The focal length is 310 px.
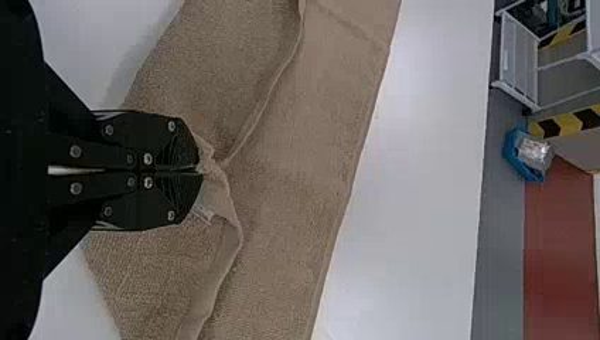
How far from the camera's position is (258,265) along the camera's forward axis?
27.0 centimetres

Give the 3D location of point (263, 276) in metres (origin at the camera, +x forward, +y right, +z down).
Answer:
(0.271, -0.036, 0.096)

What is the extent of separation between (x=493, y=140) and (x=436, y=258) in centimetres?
175.3

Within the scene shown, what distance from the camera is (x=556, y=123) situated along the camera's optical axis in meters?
1.863

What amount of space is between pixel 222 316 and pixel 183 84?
0.651ft

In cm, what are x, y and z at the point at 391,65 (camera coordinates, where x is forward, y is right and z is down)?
(38.1, 10.8, -12.8)

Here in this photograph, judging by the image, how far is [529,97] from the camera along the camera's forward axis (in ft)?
6.374

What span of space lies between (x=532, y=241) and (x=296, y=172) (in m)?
2.113

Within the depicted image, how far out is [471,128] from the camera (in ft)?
1.419

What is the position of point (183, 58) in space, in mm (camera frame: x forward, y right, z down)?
(268, -106, -96)

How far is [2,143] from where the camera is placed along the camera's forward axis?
0.102 metres

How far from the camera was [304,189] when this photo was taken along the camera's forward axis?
0.302 m

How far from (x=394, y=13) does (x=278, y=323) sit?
1.271 feet

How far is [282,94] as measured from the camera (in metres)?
0.307

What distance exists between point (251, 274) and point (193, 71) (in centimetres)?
18.5

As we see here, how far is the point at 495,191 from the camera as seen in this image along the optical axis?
174.8 cm

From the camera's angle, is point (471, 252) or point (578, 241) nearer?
point (471, 252)

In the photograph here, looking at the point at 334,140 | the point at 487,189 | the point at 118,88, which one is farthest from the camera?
the point at 487,189

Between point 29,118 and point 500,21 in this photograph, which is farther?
point 500,21

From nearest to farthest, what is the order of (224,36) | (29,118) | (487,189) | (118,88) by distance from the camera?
(29,118), (118,88), (224,36), (487,189)

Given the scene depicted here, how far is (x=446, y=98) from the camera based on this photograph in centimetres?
41.8

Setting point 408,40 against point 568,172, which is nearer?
point 408,40

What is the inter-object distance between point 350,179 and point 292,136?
78mm
